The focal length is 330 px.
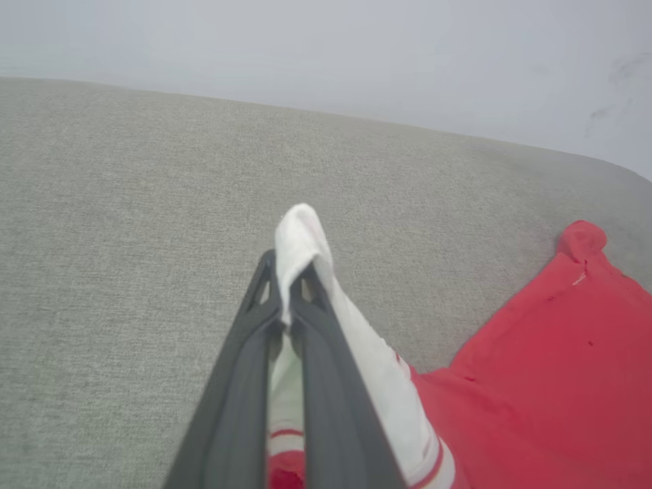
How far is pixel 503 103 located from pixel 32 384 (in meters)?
0.79

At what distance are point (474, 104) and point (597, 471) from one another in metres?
0.63

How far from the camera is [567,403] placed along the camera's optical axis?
0.21 meters

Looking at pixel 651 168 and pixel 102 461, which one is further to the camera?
pixel 651 168

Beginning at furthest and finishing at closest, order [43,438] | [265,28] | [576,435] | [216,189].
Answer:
[265,28]
[216,189]
[576,435]
[43,438]

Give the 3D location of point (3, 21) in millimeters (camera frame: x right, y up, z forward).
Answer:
(-499, 346, 444)

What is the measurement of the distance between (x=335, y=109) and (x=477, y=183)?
348 mm

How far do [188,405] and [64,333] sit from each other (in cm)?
8.0

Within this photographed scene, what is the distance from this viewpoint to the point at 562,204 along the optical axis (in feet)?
1.25

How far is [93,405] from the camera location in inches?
6.13

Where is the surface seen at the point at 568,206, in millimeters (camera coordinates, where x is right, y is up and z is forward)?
(270, 42, 383)

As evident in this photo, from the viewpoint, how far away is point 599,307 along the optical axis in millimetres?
273

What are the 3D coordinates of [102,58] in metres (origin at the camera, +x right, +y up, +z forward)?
(-0.367, 0.307, 0.503)

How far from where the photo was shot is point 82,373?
0.532 feet

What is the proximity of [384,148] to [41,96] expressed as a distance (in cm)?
38.5

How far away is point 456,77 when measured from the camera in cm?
61.1

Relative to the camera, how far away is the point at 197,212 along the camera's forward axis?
0.819 ft

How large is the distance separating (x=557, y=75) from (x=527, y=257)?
53.5 cm

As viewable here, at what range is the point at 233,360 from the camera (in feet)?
0.22

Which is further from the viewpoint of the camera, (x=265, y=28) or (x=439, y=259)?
(x=265, y=28)

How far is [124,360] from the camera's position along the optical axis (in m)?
0.17

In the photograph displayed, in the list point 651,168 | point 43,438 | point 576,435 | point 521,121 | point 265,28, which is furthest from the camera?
point 651,168

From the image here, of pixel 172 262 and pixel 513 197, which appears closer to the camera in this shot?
pixel 172 262
